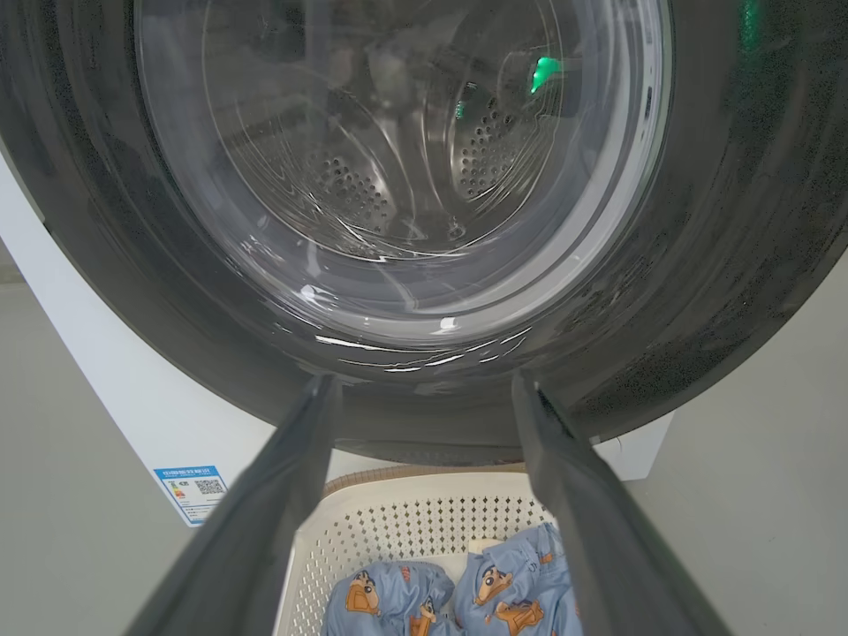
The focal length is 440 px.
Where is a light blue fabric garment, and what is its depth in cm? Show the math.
Pixel: (383, 601)
Opposite edges: (329, 598), (448, 598)
Span in pixels = 448 - 329 = 119 px
Real span: about 11.6 cm
Distance from the camera = focal length * real span / span in pixels = 440 * 11.6 / 119 = 42.9 cm
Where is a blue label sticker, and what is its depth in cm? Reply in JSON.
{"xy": [195, 487], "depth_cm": 46.5}
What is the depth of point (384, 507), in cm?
45.6
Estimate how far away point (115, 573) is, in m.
0.485
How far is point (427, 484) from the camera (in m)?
0.448
